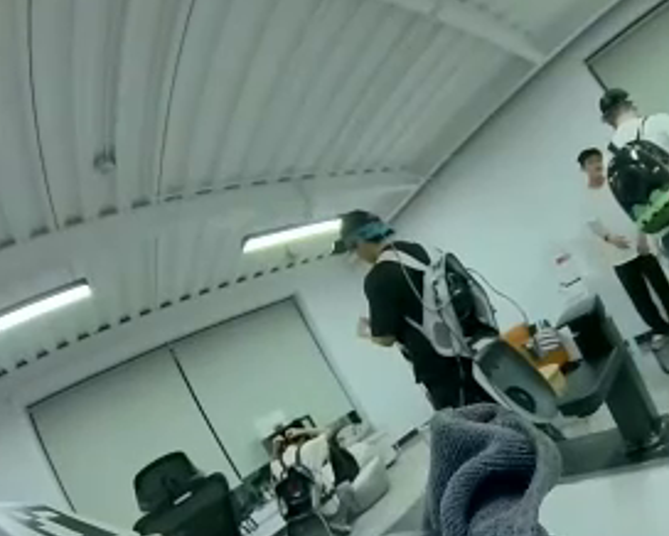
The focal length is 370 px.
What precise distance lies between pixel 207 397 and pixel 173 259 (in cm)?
157.9

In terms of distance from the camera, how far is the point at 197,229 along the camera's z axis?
350.6 cm

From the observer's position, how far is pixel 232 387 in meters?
4.35

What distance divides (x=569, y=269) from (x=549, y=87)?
1.75 metres

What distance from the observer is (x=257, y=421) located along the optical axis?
14.002 ft

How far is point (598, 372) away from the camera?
0.26 meters

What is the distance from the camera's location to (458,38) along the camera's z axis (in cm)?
259.3

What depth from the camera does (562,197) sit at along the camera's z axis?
3016 mm

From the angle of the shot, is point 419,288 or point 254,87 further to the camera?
point 254,87

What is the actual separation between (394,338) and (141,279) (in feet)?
9.74

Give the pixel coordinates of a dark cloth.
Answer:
(478, 532)

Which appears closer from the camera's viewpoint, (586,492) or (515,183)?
(586,492)

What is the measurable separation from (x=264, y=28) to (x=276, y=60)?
0.26 metres

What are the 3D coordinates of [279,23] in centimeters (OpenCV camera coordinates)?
(-37.2, -133.6, 203.3)

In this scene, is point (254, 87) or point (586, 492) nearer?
point (586, 492)

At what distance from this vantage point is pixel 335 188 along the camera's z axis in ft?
11.98

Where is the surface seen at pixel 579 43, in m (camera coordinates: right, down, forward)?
(1.969, -2.169, 2.711)

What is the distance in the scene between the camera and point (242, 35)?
2014mm
